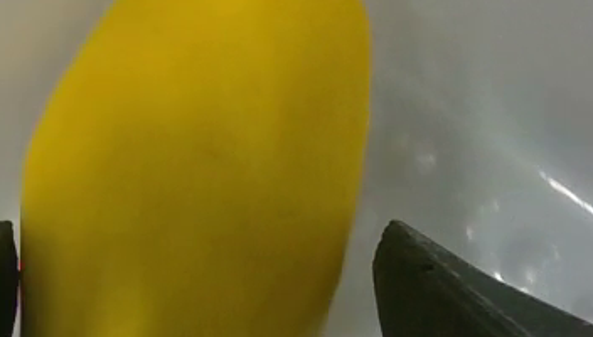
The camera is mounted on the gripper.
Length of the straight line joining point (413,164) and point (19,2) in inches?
4
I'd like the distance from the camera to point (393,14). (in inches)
7
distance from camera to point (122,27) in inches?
5
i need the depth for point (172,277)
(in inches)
5
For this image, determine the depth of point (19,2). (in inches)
7
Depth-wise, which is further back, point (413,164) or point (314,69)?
point (413,164)
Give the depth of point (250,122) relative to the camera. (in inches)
5
